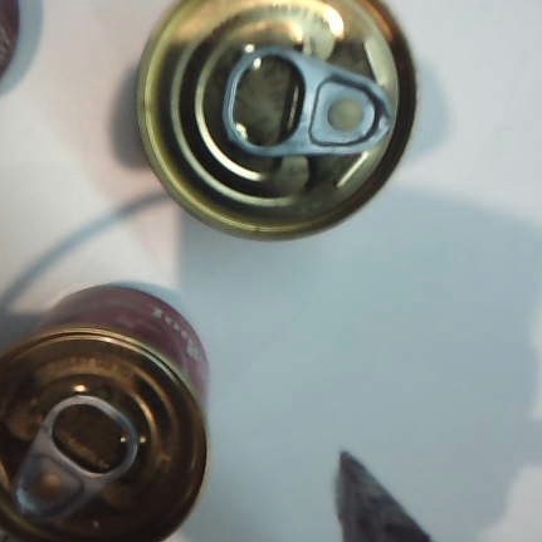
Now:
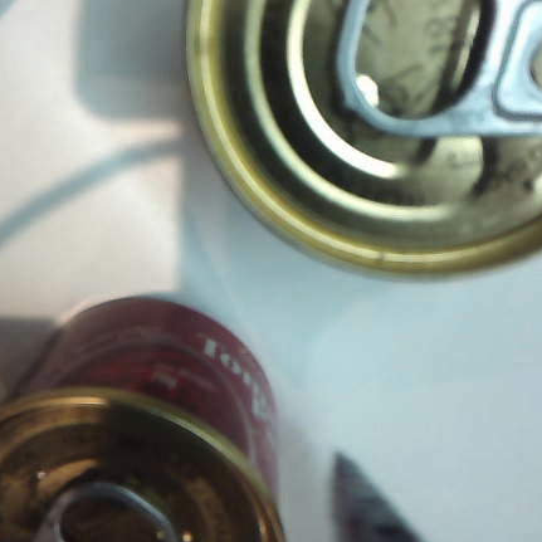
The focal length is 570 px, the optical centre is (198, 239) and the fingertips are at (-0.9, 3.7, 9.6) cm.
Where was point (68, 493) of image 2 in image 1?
[59, 405]
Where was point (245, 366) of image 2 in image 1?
[183, 328]
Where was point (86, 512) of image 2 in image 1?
[71, 419]
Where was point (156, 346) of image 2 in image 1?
[120, 307]
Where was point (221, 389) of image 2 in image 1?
[165, 333]
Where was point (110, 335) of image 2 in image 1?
[90, 302]
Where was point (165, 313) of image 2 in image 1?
[128, 292]
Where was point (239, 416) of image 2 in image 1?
[177, 350]
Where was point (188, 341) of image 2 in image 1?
[142, 307]
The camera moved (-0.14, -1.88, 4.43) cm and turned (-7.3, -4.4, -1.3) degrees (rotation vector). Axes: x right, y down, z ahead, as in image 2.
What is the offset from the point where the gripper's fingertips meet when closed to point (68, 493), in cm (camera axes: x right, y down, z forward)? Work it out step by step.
Match in image 1: (59, 405)
Lens distortion: small
Corrected for the turn = (59, 405) rotated by (7.3, 4.4, 1.3) degrees = (105, 324)
Shift in y = 324 - 493 = -169 px
Pixels from centre = 324 - 239 = 85 px
Depth = (focal length * move down - pixels from centre * move ahead) / shift = (570 * (-1.88) - 85 * 4.43) / (-169) = (-1071.6 - 376.55) / (-169) = -1448.15 / (-169) = 8.6 cm
Right of the camera = (x - centre x) * depth / focal length = (68 - 198) * 8.6 / 570 = -2.0 cm
Down from the camera = (y - centre y) * depth / focal length = (493 - 239) * 8.6 / 570 = 3.8 cm
From the fingertips = (right, down, depth) - fingertips = (-2.0, 3.8, 8.6) - (-0.9, 3.7, 9.6) = (-1.1, 0.1, -1.0) cm
Between the fingers? yes
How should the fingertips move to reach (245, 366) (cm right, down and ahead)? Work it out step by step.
Match in image 1: (183, 328)
Lens distortion: small
Corrected for the turn = (183, 328) rotated by (7.3, 4.4, 1.3) degrees = (226, 255)
Shift in y = 255 - 366 = -111 px
Pixels from centre = 255 - 239 = 16 px
Depth = (focal length * move down - pixels from centre * move ahead) / shift = (570 * (-1.88) - 16 * 4.43) / (-111) = (-1071.6 - 70.88) / (-111) = -1142.48 / (-111) = 10.3 cm
Right of the camera = (x - centre x) * depth / focal length = (245 - 198) * 10.3 / 570 = 0.8 cm
Down from the camera = (y - centre y) * depth / focal length = (366 - 239) * 10.3 / 570 = 2.3 cm
From the fingertips = (right, down, depth) - fingertips = (0.8, 2.3, 10.3) - (-0.9, 3.7, 9.6) = (1.7, -1.4, 0.7) cm
Between the fingers? maybe
